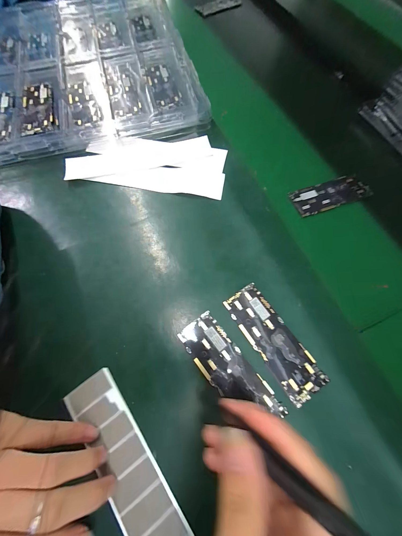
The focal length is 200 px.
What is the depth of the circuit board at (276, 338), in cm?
22.0
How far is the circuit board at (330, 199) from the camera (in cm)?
30.0
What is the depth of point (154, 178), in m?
0.297
